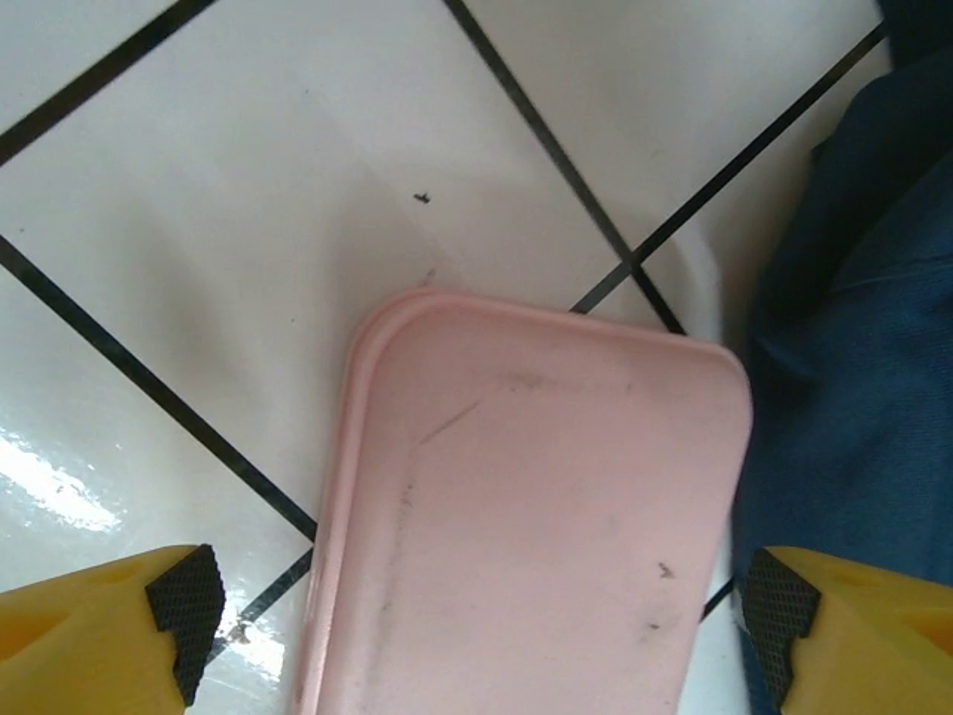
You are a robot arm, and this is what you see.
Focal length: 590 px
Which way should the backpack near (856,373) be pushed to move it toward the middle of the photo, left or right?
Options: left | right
left

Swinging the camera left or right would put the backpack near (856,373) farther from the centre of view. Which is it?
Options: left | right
left

